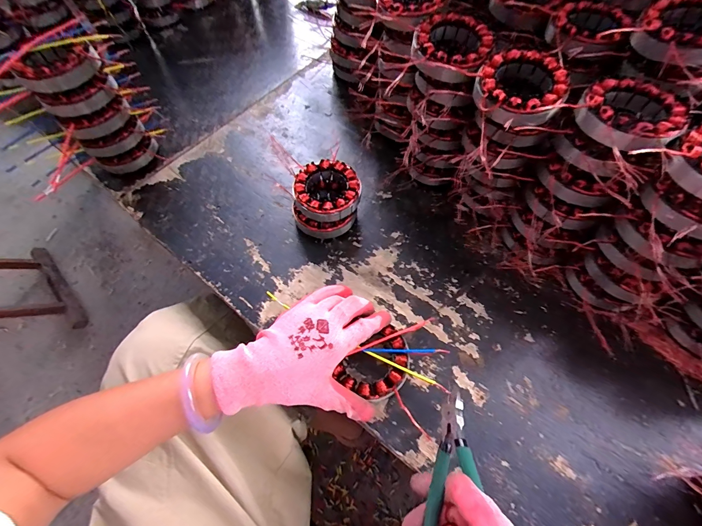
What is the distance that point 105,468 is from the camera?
28.0 cm

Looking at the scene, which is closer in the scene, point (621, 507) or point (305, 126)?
point (621, 507)

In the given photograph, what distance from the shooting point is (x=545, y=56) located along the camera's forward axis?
0.335 m

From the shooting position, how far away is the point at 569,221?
0.374 meters

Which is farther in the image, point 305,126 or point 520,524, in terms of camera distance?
point 305,126

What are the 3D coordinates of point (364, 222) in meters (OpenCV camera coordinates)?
(0.019, -0.058, 0.476)

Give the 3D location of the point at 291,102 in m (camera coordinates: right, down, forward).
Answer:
(-0.106, -0.288, 0.591)

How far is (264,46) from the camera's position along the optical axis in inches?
28.00

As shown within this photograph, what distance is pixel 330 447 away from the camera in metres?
0.836

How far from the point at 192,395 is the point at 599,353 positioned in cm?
42.8

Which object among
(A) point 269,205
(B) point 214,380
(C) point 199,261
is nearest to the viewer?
(B) point 214,380

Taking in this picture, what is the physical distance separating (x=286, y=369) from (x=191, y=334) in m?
0.203

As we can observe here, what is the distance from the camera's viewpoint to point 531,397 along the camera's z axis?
356 mm

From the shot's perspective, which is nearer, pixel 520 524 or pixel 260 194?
pixel 520 524

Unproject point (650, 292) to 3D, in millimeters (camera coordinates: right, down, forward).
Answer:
(305, 30, 335)

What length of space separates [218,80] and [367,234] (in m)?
0.455

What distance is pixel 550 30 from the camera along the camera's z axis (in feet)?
1.252

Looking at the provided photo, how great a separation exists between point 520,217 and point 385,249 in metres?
0.173

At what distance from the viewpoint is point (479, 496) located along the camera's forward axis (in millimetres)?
234

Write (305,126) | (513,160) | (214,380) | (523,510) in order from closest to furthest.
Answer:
(214,380), (523,510), (513,160), (305,126)

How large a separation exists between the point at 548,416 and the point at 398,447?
0.537ft

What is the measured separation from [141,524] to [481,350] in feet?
1.313

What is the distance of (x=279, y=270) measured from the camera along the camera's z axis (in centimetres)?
43.6
